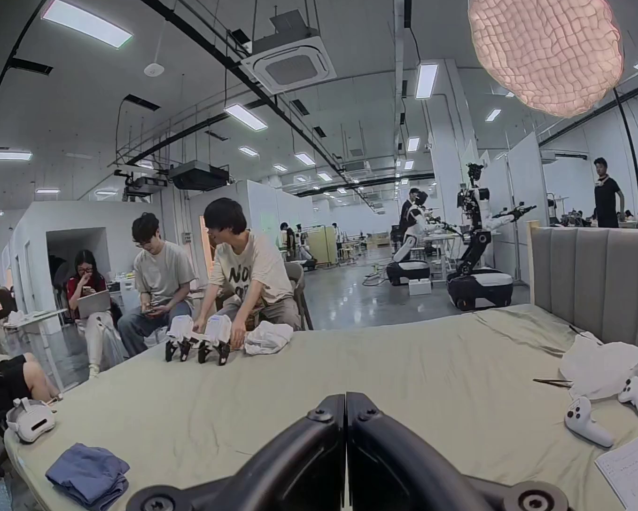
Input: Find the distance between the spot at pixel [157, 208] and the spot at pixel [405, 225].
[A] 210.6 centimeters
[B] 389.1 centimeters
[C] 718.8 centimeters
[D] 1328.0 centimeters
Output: [C]
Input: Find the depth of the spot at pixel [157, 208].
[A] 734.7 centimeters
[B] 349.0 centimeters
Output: [A]
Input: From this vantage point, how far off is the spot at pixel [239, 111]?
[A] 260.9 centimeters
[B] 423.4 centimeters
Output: [B]
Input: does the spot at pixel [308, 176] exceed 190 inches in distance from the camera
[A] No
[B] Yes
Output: [B]
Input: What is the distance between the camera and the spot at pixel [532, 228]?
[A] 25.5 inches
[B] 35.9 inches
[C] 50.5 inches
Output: [B]
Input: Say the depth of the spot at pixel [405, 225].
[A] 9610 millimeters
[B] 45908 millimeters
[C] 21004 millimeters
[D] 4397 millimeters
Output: [D]
